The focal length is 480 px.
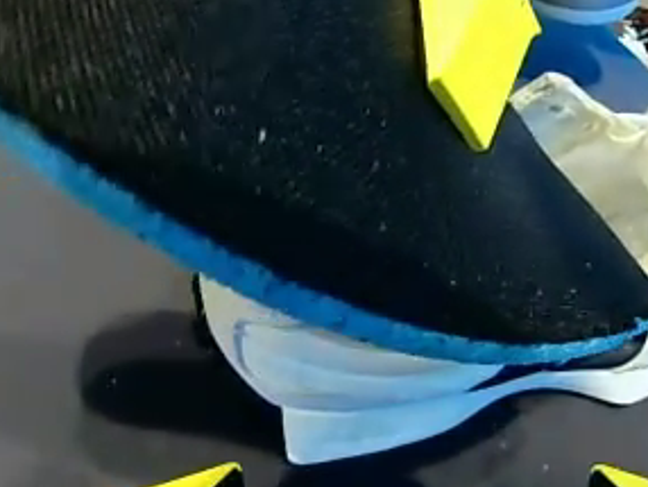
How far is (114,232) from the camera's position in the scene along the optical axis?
10.56 inches

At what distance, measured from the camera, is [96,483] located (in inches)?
7.14

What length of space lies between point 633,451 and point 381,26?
212 mm

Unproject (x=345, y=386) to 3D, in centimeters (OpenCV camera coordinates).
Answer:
(0.6, 4.4, 14.4)

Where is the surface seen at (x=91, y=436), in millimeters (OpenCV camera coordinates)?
(-114, 85, 195)

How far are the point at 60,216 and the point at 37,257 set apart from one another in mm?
32

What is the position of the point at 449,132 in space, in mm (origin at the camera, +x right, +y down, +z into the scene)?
(20, -19, 76)

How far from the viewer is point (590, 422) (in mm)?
184

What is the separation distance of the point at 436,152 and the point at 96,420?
206mm

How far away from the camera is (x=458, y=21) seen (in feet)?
0.258

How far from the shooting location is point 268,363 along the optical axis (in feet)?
0.466

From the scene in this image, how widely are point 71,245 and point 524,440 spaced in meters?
0.270

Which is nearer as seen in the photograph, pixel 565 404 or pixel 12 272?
pixel 565 404

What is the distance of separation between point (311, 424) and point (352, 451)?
0.023m

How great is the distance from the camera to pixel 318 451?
7.09 inches

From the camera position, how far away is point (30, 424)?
19.9cm

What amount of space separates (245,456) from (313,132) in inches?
6.85

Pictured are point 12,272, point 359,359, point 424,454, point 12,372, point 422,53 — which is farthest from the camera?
point 12,272

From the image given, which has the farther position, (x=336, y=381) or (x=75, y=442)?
(x=75, y=442)

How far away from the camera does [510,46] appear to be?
0.286 feet

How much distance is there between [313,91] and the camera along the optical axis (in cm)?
5.3

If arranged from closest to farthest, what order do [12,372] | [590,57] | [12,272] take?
[12,372] < [12,272] < [590,57]

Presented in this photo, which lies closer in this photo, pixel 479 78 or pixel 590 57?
pixel 479 78
